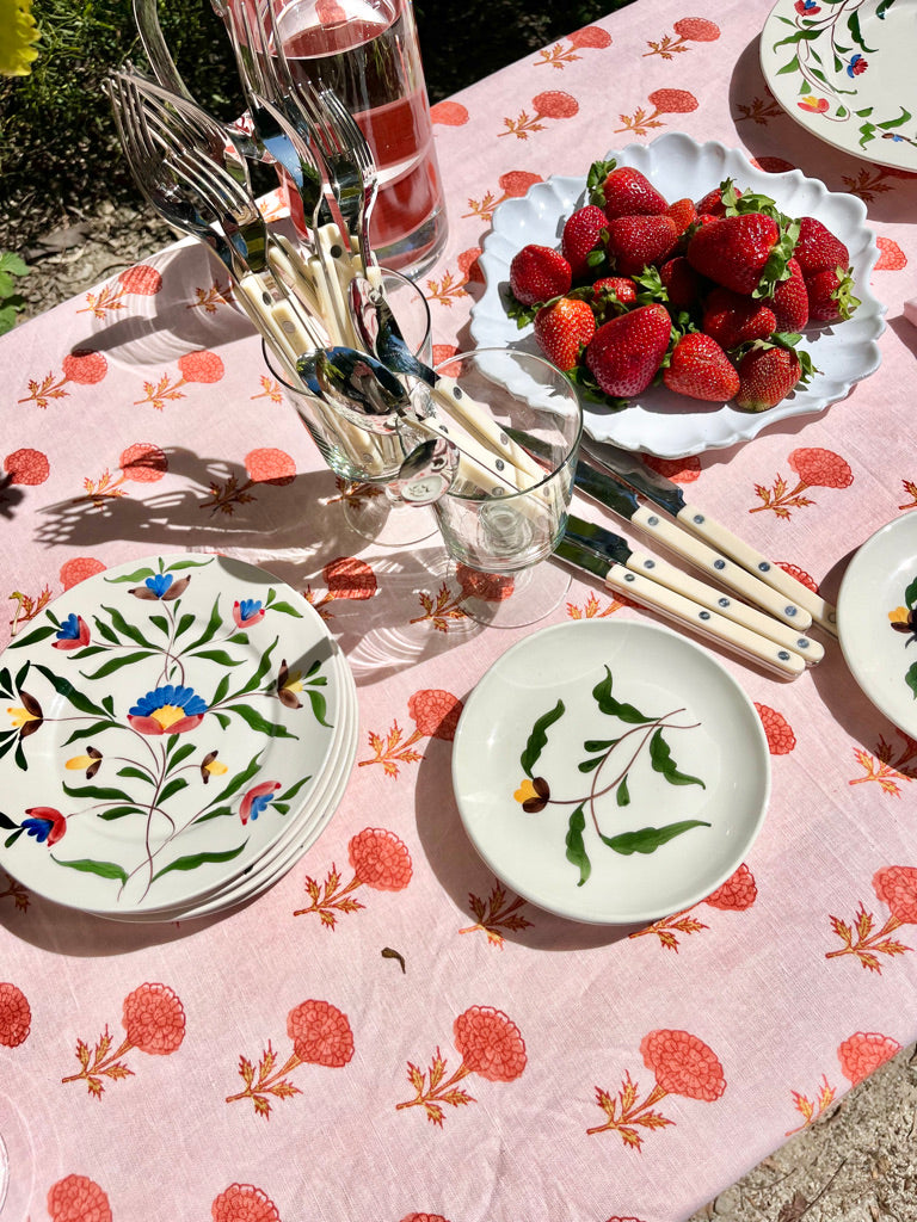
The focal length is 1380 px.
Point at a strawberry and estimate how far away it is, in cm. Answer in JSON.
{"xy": [742, 252], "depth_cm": 72.9}
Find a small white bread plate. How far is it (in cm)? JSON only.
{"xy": [611, 771], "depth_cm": 65.7}
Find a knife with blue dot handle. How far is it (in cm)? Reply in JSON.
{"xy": [690, 587], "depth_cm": 70.6}
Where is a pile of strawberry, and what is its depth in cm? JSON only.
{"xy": [681, 294], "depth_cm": 76.8}
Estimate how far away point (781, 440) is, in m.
0.770
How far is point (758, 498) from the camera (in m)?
0.751
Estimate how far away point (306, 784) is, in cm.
64.1
